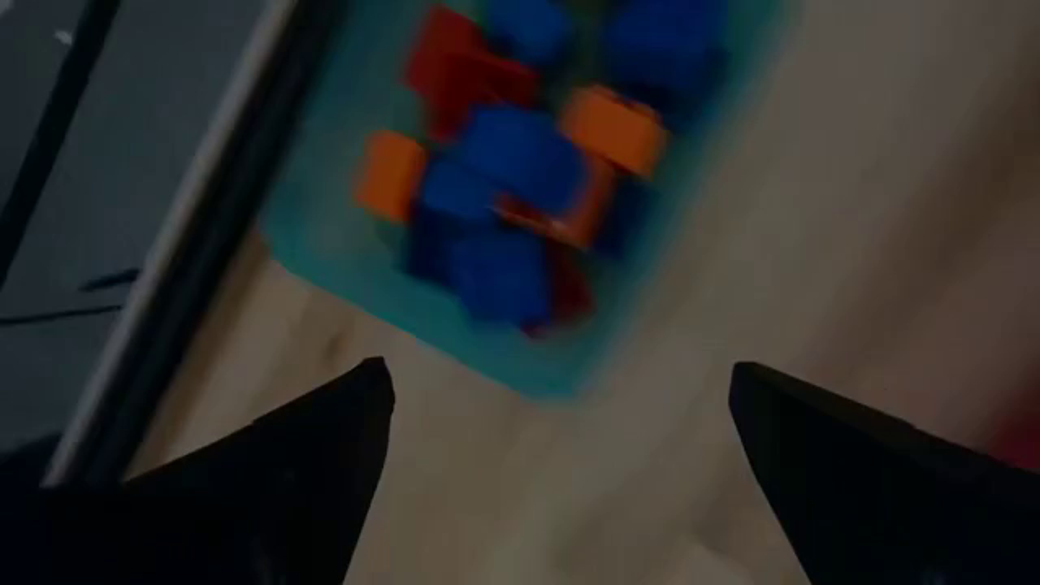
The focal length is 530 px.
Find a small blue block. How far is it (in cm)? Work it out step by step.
Position in the image: (543, 39)
Endpoints: (489, 34), (572, 34)
Apparent size = 572 - 489 = 83 px
Actual size ≈ 3.1 cm
Depth = focal length · actual size / apparent size = 530 · 3.1 / 83 = 19.8 cm
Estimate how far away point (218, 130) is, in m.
0.236
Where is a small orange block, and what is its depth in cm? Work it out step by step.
Position in the image: (395, 156)
Endpoints: (379, 215), (401, 135)
Apparent size = √((401 - 379)² + (215 - 135)²) = 83 px
Actual size ≈ 3.2 cm
Depth = focal length · actual size / apparent size = 530 · 3.2 / 83 = 20.4 cm
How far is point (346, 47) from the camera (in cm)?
22.9
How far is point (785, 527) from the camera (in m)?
0.090
